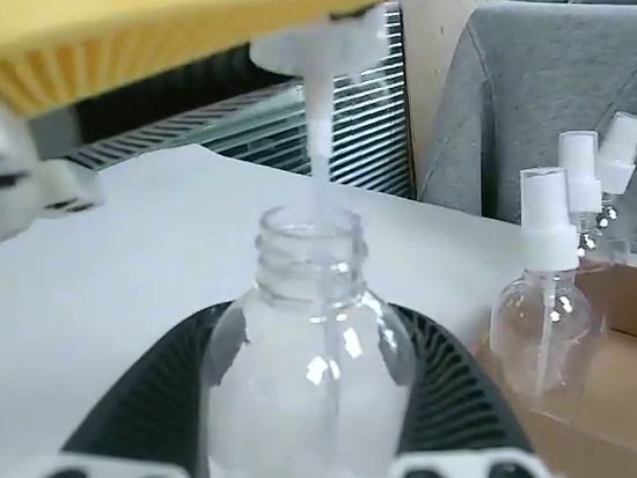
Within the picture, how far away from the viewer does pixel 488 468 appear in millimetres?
76

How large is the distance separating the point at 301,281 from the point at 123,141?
0.04m

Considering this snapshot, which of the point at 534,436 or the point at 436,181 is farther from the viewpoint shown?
the point at 436,181

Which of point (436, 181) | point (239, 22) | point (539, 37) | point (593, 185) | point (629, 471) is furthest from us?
point (436, 181)

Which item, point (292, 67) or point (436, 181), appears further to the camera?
point (436, 181)

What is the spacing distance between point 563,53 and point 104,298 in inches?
16.10

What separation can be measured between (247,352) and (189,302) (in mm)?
321

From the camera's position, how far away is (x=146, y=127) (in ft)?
0.32

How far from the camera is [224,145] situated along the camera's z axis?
90.2 centimetres

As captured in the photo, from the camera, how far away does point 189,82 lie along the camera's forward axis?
0.314 feet

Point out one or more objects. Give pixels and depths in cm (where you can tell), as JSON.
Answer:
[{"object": "open bottle", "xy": [306, 359], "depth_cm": 10.0}, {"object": "slatted blind", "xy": [373, 115]}]

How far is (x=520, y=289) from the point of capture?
224 mm

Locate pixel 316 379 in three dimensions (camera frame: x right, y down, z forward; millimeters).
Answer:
(0, 27, 100)

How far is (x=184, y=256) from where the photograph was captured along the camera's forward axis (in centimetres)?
47.8

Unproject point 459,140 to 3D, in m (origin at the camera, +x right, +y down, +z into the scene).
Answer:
(0.134, -0.094, 0.493)

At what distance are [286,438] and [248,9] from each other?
0.250ft

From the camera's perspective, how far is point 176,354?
0.10 metres

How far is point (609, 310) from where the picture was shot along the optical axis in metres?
0.35
